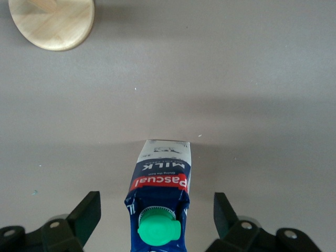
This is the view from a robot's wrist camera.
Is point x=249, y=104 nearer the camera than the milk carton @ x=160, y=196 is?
no

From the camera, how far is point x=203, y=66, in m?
0.326

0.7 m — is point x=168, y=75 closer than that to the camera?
yes

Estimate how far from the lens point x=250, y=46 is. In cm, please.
31.9

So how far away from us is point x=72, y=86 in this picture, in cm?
33.7

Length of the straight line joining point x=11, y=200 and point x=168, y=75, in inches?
14.9

